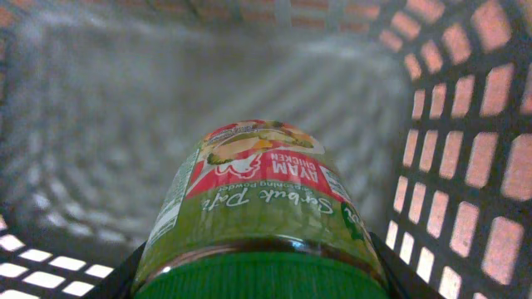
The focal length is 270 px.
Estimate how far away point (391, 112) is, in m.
0.21
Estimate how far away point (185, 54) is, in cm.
23.8
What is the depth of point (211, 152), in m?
0.09
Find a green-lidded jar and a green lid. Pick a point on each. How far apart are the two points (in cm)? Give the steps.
Green-lidded jar: pixel (259, 236), depth ≈ 6.1 cm
Green lid: pixel (268, 275), depth ≈ 5.7 cm
Difference across the image ≈ 0.7 cm
Depth difference = 6.1 − 5.7 = 0.4 cm
Total distance = √(difference across the image² + depth difference²) = √(0.7² + 0.4²) = 0.8 cm
